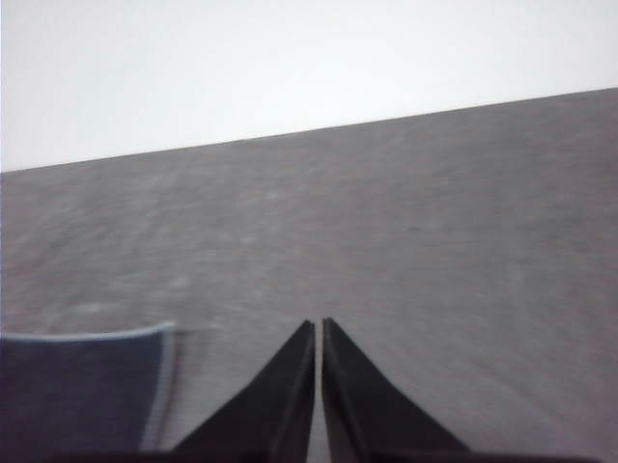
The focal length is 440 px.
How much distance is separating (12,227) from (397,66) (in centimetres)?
60.9

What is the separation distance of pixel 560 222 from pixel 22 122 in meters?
0.836

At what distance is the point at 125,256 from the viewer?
20.67 inches

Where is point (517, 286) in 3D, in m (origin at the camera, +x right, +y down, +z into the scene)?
(0.173, 0.049, 0.380)

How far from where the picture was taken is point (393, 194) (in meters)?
0.527

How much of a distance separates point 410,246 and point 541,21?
1.312ft

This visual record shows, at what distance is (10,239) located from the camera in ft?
1.985

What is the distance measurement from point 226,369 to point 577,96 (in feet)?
2.047

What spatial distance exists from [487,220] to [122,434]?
387 mm

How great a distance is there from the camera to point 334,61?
2.153 feet

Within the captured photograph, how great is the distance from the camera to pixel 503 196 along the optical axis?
48.6 centimetres

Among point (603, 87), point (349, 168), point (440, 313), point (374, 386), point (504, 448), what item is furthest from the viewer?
point (603, 87)

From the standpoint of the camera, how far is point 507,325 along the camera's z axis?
351mm

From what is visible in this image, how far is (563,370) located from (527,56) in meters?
0.488

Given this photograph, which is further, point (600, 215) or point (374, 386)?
point (600, 215)

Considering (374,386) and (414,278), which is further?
(414,278)

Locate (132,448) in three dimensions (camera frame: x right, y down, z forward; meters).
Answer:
(-0.135, 0.160, 0.322)

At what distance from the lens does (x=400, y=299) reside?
1.288 ft

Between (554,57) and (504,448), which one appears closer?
(504,448)

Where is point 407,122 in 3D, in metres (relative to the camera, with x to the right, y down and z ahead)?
(0.140, -0.169, 0.682)

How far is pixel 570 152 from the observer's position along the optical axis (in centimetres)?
53.3

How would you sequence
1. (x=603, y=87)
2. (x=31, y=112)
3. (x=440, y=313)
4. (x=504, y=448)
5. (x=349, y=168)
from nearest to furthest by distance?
(x=504, y=448)
(x=440, y=313)
(x=349, y=168)
(x=603, y=87)
(x=31, y=112)

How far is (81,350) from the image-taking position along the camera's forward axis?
16.11 inches
